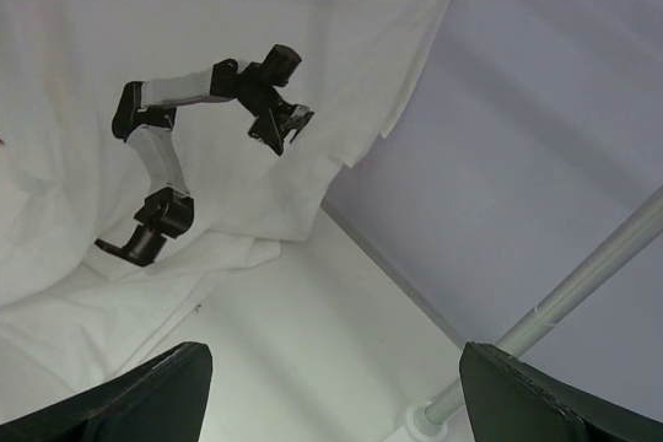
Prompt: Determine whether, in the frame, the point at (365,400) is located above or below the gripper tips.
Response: below

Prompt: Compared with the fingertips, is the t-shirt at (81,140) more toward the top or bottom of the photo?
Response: top

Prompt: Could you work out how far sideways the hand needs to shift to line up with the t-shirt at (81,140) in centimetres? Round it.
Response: 23 cm to the left

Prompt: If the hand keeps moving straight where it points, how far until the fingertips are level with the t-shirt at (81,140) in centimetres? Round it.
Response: 30 cm

